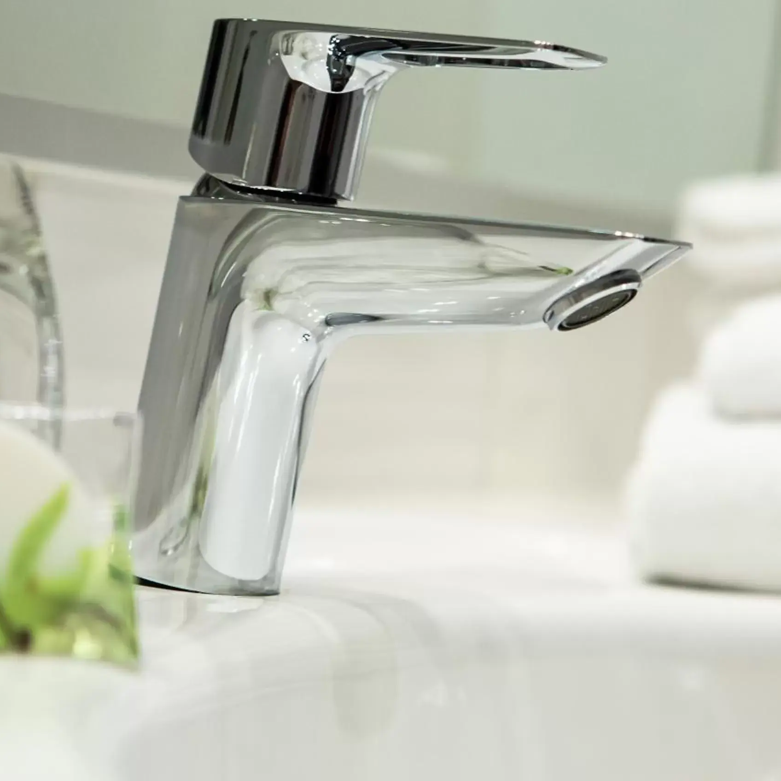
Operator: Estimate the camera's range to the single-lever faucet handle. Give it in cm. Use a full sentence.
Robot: The estimated depth of the single-lever faucet handle from the camera is 46.1cm.
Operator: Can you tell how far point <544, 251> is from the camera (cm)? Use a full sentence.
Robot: Relative to the camera, point <544, 251> sits at a depth of 44.7cm.
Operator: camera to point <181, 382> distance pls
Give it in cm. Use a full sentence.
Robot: The image puts point <181, 382> at a depth of 47.9cm.
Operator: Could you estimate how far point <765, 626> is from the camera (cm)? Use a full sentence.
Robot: From the viewpoint of this photo, point <765, 626> is 55.6cm away.
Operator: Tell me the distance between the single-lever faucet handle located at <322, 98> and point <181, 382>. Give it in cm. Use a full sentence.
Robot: The real-world distance between the single-lever faucet handle located at <322, 98> and point <181, 382> is approximately 7.9cm.
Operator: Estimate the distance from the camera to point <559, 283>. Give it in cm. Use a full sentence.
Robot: Measured from the camera, point <559, 283> is 45.1cm away.
